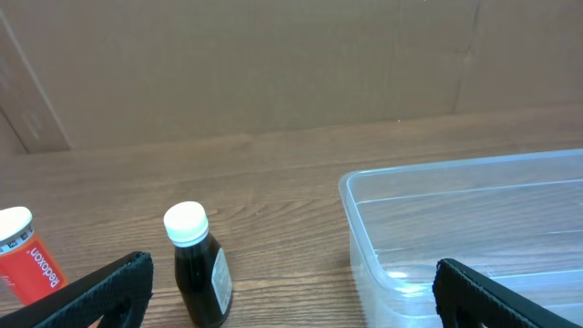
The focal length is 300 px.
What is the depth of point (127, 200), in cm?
43.6
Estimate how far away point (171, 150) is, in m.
0.575
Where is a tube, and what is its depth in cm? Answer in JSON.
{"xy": [26, 260], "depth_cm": 19.0}
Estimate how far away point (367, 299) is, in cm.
22.8
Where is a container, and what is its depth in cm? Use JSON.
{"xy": [364, 246], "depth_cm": 19.6}
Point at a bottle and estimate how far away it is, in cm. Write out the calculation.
Pixel: (199, 274)
Edges: (175, 270), (225, 259)
Apparent size = √((225 - 175)² + (270 - 259)²) = 51 px
Real size ≈ 4.1 cm
Distance = focal length × real size / apparent size = 300 × 4.1 / 51 = 24.1 cm
